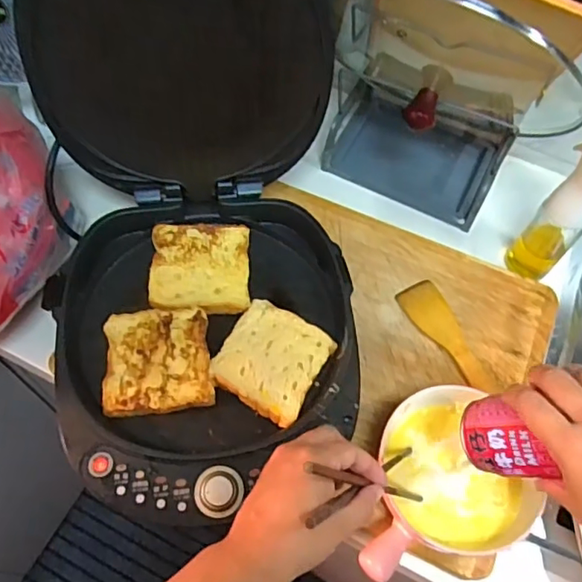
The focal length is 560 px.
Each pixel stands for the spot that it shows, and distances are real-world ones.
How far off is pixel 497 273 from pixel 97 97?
0.50 m

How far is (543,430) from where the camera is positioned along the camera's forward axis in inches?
14.45

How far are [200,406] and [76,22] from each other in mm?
357

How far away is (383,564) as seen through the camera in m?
0.48

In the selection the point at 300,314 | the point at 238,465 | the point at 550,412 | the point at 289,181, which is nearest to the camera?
the point at 550,412

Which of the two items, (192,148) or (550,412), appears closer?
(550,412)

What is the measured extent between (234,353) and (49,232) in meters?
0.25

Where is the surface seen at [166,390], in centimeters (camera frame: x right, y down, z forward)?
(-11.8, 9.4, 53.0)

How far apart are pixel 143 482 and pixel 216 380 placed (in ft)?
0.37

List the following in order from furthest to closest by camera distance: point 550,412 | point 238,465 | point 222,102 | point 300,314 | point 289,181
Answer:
point 289,181
point 300,314
point 222,102
point 238,465
point 550,412

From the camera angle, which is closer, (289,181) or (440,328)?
(440,328)

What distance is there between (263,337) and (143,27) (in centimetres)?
30.6

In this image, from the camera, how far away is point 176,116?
558 mm

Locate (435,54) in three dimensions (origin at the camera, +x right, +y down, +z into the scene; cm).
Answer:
(15.5, -25.4, 60.0)

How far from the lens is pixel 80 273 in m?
0.59

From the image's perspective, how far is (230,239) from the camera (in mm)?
629

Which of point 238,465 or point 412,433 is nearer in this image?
point 238,465

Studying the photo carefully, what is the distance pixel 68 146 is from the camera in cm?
58.0

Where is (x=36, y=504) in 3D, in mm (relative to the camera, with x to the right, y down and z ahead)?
(-505, 425, 1109)

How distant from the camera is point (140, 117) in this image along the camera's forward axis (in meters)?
0.55

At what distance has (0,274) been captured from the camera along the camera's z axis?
21.08 inches

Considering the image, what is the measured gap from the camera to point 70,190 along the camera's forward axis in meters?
0.74

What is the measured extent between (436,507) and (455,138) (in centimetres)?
54.3
